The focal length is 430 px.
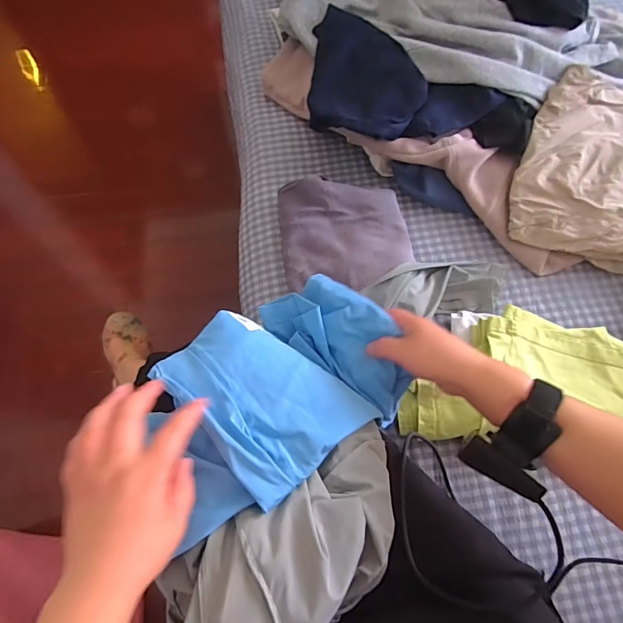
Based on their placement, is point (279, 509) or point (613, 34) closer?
point (279, 509)

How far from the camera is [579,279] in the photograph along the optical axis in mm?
657

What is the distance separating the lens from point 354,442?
0.40 meters

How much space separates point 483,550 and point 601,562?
0.23 m

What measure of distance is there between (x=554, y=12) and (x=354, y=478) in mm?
696

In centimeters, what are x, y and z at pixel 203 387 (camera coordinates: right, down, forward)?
(-10.5, 7.3, 40.2)

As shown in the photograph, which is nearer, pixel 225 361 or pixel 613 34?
pixel 225 361

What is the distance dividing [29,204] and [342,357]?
192.3 cm

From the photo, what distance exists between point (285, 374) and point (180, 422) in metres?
0.12

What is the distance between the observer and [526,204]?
64.0 centimetres

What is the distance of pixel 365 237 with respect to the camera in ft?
2.04

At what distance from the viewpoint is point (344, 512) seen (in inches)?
13.80

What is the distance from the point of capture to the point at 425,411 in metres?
0.55

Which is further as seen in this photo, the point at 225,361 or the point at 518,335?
the point at 518,335

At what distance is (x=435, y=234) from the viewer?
0.68 metres

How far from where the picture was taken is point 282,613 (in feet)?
0.99

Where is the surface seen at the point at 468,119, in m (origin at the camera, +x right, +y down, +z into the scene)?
(0.231, -0.284, 0.645)

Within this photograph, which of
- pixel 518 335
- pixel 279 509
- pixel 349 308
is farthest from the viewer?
pixel 518 335

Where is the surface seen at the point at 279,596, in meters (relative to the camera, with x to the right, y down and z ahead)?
(-0.024, 0.206, 0.307)

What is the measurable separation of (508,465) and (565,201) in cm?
43.2

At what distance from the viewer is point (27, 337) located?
78.96 inches

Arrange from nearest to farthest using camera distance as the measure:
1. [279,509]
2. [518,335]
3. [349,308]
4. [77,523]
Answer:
[77,523], [279,509], [349,308], [518,335]

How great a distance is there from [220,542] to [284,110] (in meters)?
0.69
